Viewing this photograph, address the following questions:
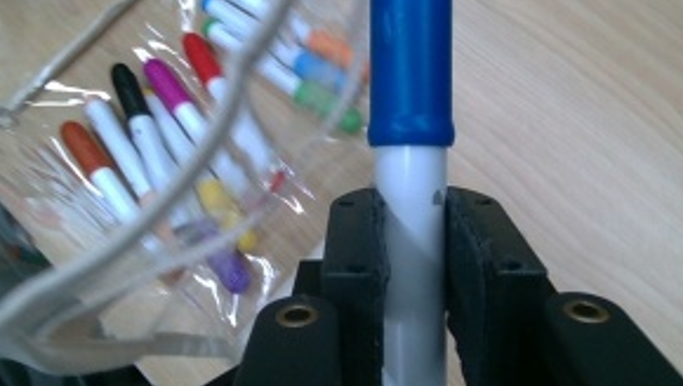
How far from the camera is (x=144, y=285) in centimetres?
32.4

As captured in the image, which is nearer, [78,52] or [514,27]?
[514,27]

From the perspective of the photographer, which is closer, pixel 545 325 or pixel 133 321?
pixel 545 325

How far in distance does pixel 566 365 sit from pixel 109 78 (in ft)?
1.240

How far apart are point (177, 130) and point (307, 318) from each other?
292 mm

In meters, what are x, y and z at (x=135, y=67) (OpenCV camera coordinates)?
(-0.146, -0.090, 0.371)

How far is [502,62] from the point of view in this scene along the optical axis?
34.4 cm

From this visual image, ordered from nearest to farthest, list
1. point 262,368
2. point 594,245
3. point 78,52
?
point 262,368, point 594,245, point 78,52

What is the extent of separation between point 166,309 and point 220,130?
0.387 feet

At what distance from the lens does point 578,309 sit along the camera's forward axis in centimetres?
7.1

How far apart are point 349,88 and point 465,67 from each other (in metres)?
0.080

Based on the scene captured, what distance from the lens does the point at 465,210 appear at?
0.094 metres

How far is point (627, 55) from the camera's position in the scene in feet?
1.103

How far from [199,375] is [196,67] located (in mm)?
200

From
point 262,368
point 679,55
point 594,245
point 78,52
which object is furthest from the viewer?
point 78,52

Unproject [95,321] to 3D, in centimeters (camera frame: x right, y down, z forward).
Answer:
(-15.0, 7.9, 32.1)

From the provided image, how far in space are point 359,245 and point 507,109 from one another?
0.280 m

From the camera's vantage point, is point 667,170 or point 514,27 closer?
point 667,170

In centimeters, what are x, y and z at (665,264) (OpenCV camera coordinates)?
(19.5, 4.3, 29.6)

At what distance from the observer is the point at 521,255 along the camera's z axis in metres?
0.077

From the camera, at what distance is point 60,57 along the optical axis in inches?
14.75

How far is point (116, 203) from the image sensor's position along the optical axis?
0.332 meters

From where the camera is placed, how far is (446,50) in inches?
4.18
